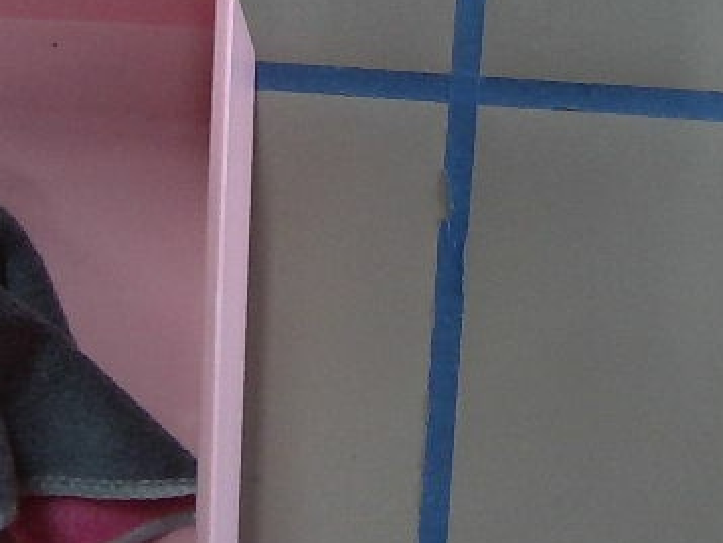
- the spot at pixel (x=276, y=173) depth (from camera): 32.6 centimetres
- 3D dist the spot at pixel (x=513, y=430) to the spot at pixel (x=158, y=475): 12.0 centimetres
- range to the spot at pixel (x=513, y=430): 33.1 centimetres
